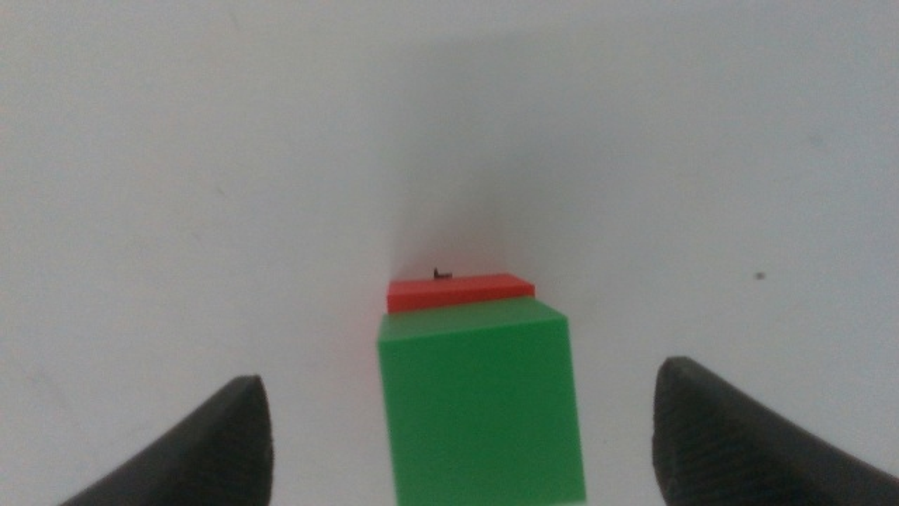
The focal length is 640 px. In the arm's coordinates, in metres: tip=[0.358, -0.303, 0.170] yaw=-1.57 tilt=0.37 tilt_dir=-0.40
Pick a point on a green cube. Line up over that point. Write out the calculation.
Green cube: pixel (475, 357)
Spot straight below the gripper: (452, 389)
Offset right in the image ≈ 0.006 m
Offset up in the image ≈ 0.007 m
Image right, in the arm's axes = (cos(yaw), sin(yaw)) = (cos(-1.57), sin(-1.57)) = (0.001, -1.000)
Image up, in the arm's axes = (-sin(yaw), cos(yaw)) = (1.000, 0.001)
Move = offset right · image right + offset up · image up = 0.006 · (0.001, -1.000) + 0.007 · (1.000, 0.001) = (0.007, -0.006) m
Goal = tip + move = (0.358, -0.303) + (0.007, -0.006) = (0.365, -0.309) m
Distance to move = √(0.007² + (-0.006)²) = 0.009 m
Lined up already (within 0.02 m)? 0.009 < 0.02, so yes
